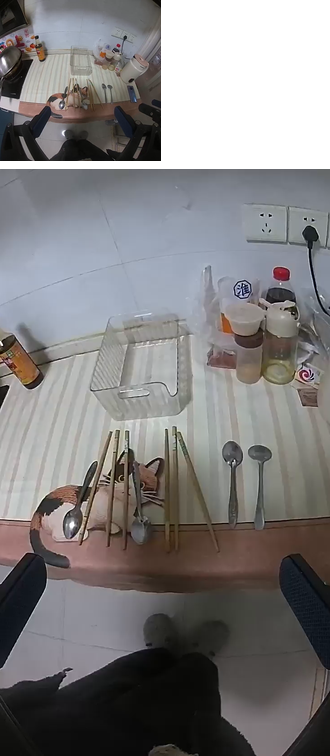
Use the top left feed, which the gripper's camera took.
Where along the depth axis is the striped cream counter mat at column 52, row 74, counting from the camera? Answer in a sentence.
The camera is 21.9 in from the striped cream counter mat at column 52, row 74.

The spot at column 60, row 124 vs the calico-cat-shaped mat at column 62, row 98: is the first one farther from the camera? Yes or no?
yes

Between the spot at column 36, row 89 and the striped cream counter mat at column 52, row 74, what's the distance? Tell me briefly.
About 6.6 in, straight-line.

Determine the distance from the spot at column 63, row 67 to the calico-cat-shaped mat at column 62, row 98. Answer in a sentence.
My estimate is 10.2 in.

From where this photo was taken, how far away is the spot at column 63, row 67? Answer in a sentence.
It's about 23.8 in away.

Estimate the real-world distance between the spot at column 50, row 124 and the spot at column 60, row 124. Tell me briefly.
Close to 6.5 in.

